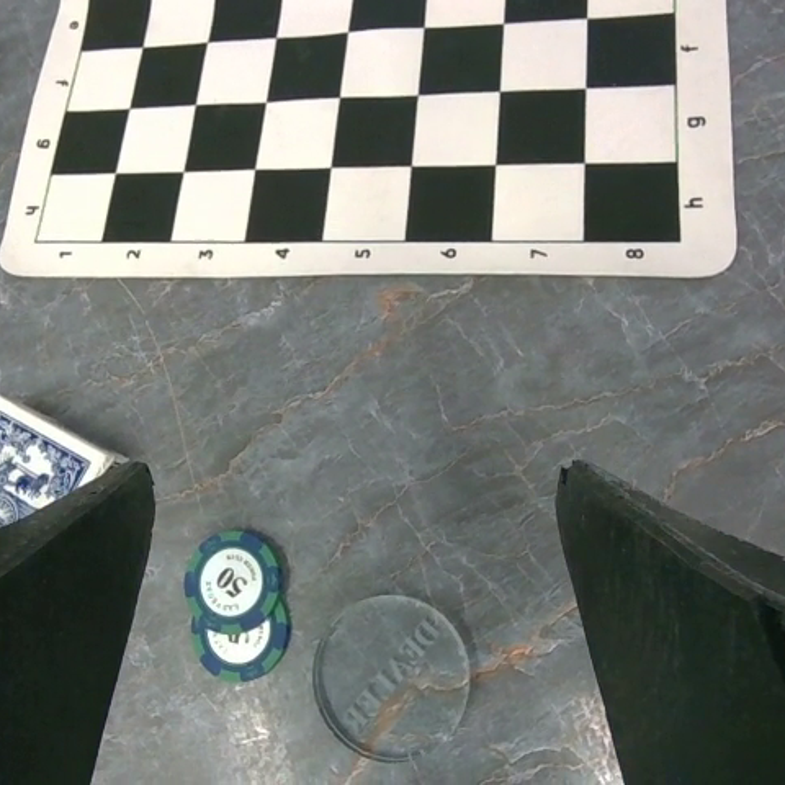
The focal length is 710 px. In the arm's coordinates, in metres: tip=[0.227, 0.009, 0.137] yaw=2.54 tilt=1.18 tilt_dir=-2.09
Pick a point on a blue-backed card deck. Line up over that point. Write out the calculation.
Blue-backed card deck: at (25, 462)
Spot straight below the gripper: (431, 530)
Offset right in the image ≈ -0.167 m
Offset up in the image ≈ 0.031 m
Image right, in the arm's axes = (cos(yaw), sin(yaw)) = (cos(2.54), sin(2.54)) = (-0.824, 0.566)
Image up, in the arm's axes = (-sin(yaw), cos(yaw)) = (-0.566, -0.824)
Move = offset right × image right + offset up × image up = -0.167 × (-0.824, 0.566) + 0.031 × (-0.566, -0.824) = (0.120, -0.120) m
Goal = tip + move = (0.227, 0.009) + (0.120, -0.120) = (0.347, -0.111) m
Distance to move = √(0.120² + (-0.120)²) = 0.170 m
Lined up before the move (within 0.02 m)? 0.170 ≥ 0.02, so no
